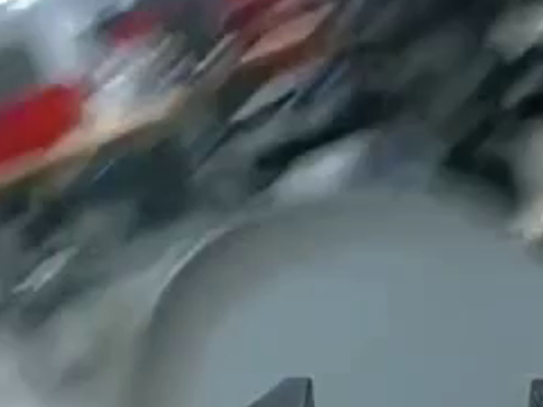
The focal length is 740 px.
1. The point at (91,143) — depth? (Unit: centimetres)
284.0 centimetres or so.
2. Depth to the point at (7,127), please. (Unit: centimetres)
Estimated at 286.0 centimetres.
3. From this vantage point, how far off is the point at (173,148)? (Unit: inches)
Looks like 136.1 inches.
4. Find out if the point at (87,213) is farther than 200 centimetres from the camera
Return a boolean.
True
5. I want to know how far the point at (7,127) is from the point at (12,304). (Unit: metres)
It's about 0.831 metres.
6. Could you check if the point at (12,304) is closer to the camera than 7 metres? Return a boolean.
True
